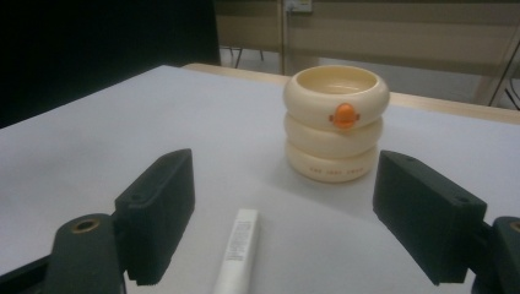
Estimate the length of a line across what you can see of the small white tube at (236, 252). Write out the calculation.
Real size ≈ 2.1 cm
Edges: (226, 249), (253, 257)
Size in pixels = √((253 - 226)² + (257 - 249)²) = 28 px
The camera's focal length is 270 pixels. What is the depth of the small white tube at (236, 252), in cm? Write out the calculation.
Depth = focal length · real size / size in pixels = 270 · 2.1 / 28 = 20.2 cm
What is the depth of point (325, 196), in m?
0.271
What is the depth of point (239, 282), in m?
0.180
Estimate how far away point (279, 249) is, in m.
0.225
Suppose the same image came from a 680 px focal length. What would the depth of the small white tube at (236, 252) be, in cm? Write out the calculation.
Depth = focal length · real size / size in pixels = 680 · 2.1 / 28 = 51.0 cm
